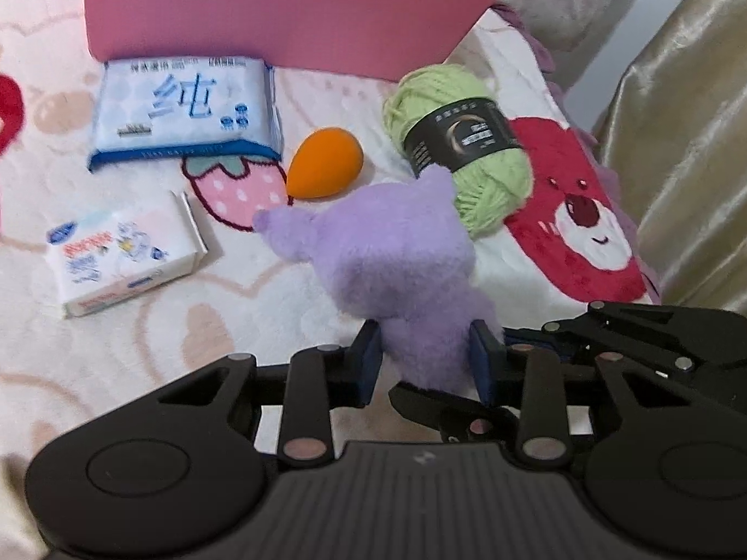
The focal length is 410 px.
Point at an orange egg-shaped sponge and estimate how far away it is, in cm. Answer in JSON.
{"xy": [325, 163], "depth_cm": 23.0}
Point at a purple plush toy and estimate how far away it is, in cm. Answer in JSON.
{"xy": [395, 253], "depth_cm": 15.0}
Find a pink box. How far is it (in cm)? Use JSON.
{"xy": [264, 3], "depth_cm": 21.5}
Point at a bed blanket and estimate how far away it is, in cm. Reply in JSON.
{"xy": [145, 335], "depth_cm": 16.3}
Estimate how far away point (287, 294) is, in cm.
21.1
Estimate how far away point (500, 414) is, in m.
0.117
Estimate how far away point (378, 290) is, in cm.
14.8
